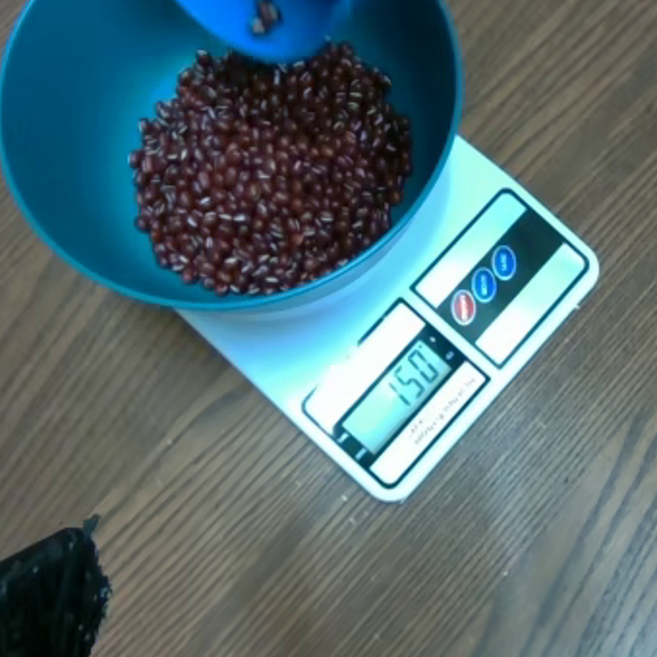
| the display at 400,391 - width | 2.2cm. |
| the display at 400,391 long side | 5.2cm. |
